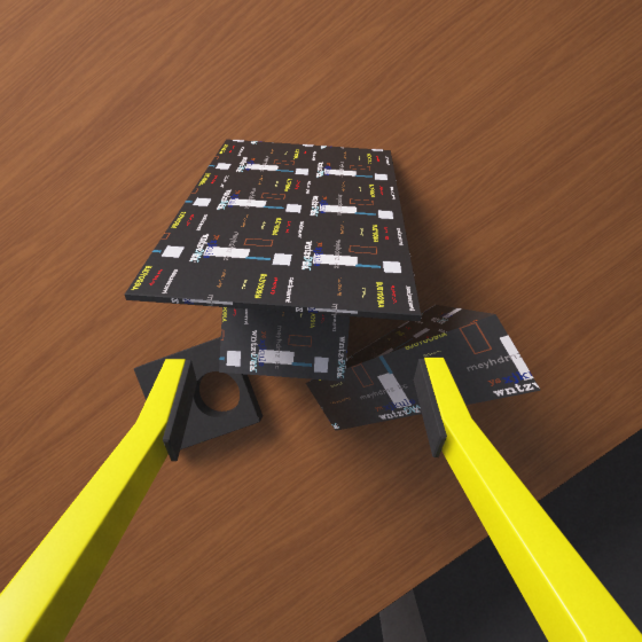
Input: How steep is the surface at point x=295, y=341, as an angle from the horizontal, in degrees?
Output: 0 deg
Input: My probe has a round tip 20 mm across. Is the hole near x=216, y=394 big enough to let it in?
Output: Yes
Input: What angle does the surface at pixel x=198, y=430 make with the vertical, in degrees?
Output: 90 deg
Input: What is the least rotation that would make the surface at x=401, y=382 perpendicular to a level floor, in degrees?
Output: 45 deg
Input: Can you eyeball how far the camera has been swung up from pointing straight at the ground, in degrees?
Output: 5 deg
